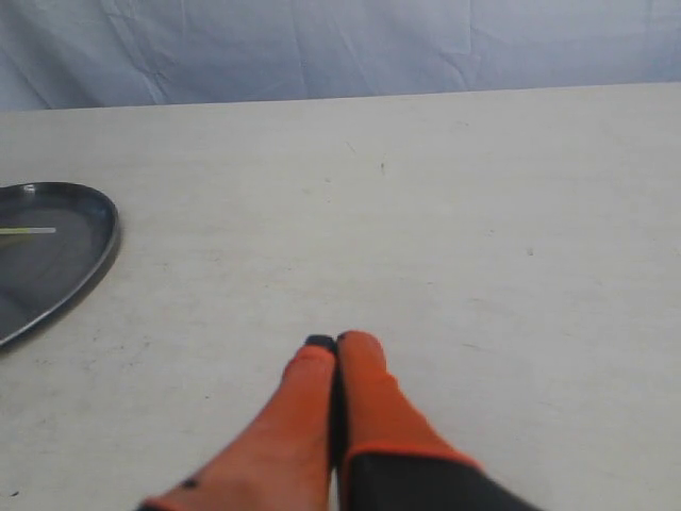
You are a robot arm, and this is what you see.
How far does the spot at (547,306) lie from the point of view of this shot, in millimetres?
344mm

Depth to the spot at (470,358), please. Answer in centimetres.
31.9cm

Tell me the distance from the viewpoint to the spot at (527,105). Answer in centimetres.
57.5cm

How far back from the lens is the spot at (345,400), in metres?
0.090m

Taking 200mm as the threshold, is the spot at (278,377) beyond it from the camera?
yes

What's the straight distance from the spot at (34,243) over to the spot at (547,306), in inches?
17.1in

